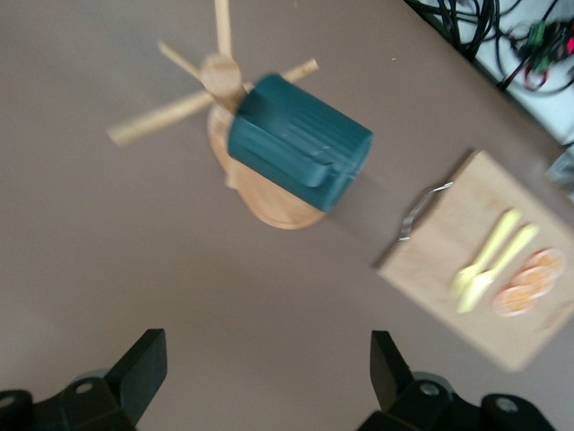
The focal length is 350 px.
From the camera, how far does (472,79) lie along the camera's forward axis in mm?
510

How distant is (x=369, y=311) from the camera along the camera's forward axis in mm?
576

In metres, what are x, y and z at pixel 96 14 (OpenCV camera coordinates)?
(-0.251, -0.266, 0.448)

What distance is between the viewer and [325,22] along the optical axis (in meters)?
0.476

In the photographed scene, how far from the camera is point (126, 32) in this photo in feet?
1.494

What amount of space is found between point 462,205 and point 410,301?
0.177m

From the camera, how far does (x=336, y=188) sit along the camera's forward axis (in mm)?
239

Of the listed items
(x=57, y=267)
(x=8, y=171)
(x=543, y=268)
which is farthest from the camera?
(x=543, y=268)

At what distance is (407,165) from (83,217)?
486 millimetres

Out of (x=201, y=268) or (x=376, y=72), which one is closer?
(x=376, y=72)

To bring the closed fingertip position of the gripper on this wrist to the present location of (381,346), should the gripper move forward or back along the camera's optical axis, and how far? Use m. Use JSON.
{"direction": "back", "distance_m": 0.030}

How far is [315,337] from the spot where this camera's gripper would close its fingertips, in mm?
437

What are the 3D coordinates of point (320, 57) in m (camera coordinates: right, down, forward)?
(0.043, -0.227, 0.485)

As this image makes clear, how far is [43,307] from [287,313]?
1.225 feet

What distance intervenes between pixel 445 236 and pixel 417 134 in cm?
16.4

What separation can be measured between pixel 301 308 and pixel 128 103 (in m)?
0.397

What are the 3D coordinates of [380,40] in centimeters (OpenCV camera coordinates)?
(12.8, -25.2, 48.7)

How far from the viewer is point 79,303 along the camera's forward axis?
1.731 ft

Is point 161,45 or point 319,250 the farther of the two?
point 319,250

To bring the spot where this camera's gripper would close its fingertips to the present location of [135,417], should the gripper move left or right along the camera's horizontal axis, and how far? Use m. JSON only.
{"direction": "left", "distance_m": 0.045}

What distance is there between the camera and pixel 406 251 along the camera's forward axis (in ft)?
1.776

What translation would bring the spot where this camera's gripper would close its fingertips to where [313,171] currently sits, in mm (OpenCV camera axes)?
(26, -94, 66)

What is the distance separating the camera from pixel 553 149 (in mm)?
542

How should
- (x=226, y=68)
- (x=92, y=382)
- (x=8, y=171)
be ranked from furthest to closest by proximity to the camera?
(x=8, y=171), (x=226, y=68), (x=92, y=382)

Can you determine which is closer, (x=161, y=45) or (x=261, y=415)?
(x=161, y=45)

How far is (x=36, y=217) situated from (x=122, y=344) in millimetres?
230

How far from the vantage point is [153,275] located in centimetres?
52.9
